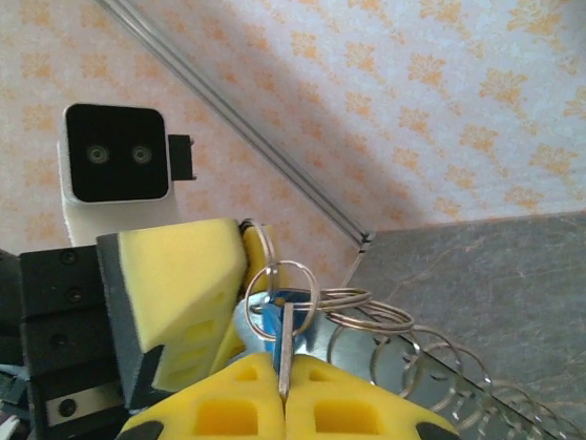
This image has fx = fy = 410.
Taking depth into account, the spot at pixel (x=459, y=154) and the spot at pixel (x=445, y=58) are 16.5 cm apart.
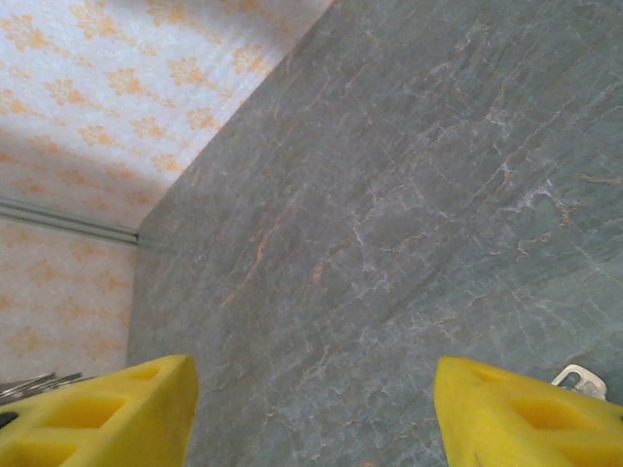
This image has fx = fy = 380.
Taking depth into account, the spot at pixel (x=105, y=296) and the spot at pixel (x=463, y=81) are 83.9 cm apart.
